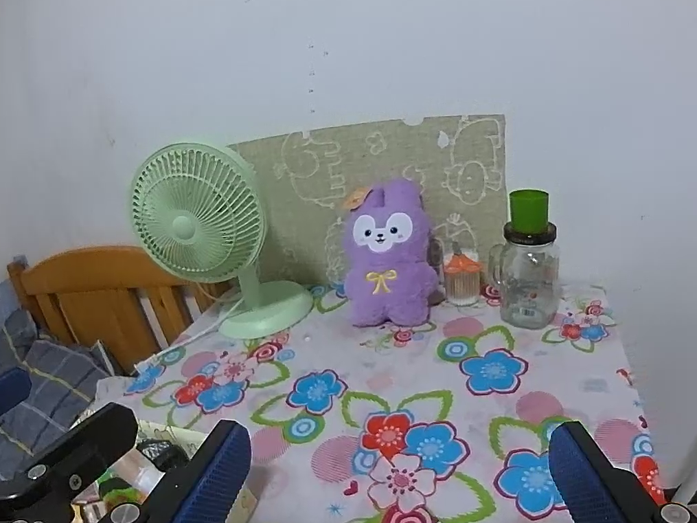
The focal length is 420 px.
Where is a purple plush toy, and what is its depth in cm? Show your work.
Position in the image: (392, 280)
Edges: (347, 252), (427, 252)
Size in pixels = 427 − 347 = 80 px
Physical size ≈ 12.0 cm
Distance from the camera = focal length × physical size ÷ size in pixels = 420 × 12.0 ÷ 80 = 63.0 cm
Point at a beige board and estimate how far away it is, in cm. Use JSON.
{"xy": [456, 156], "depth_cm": 61.7}
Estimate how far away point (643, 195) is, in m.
0.575
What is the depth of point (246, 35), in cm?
56.5
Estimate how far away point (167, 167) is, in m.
0.479
